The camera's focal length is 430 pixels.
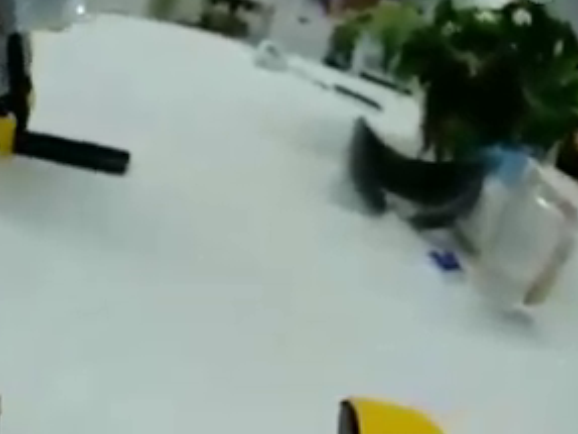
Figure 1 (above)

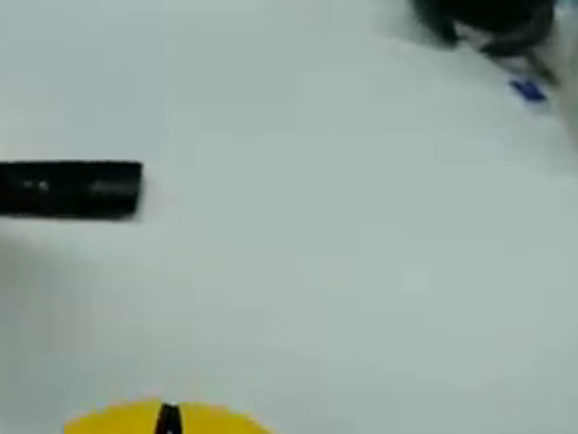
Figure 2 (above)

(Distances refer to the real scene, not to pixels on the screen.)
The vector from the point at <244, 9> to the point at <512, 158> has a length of 30.2cm.
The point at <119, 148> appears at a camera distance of 27.6cm.
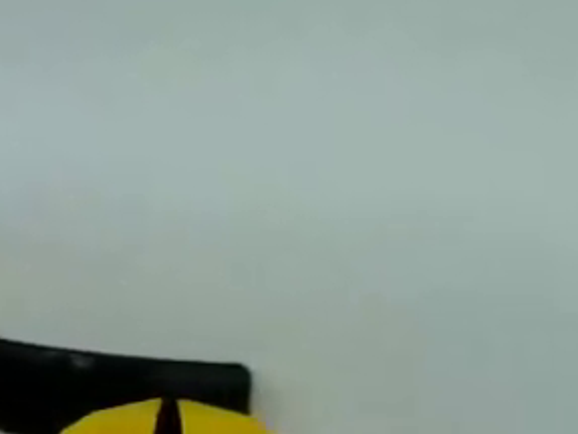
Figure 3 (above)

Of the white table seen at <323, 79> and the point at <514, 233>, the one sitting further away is the white table seen at <323, 79>.
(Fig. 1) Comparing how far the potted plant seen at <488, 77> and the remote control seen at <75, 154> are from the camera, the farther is the potted plant.
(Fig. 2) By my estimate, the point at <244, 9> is 41.2cm from the camera.
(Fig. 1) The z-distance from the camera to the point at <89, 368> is 22.0cm.
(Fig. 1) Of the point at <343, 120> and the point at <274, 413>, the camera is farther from the point at <343, 120>.
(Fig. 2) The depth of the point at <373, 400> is 20.2cm.
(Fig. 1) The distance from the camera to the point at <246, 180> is 45.6cm.
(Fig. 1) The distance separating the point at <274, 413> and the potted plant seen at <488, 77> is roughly 42.5cm.
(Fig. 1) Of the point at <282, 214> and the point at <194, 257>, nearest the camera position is the point at <194, 257>.
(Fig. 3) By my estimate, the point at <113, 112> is 17.7cm from the camera.
